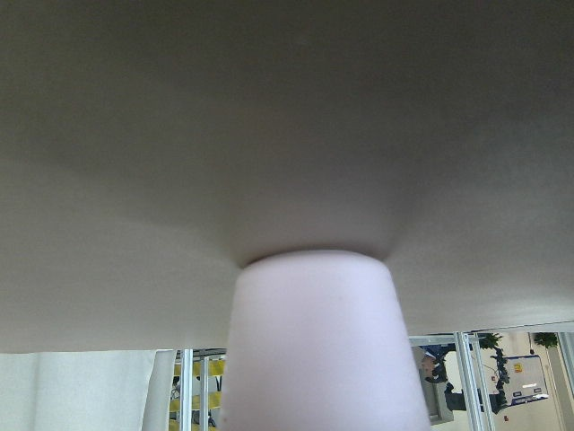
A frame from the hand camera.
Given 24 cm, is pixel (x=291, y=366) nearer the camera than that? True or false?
True
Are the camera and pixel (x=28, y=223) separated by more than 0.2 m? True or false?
False
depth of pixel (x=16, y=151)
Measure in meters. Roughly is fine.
0.06 m
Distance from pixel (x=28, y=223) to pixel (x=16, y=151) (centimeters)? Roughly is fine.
4 cm
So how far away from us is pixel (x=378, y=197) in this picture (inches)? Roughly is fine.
4 in
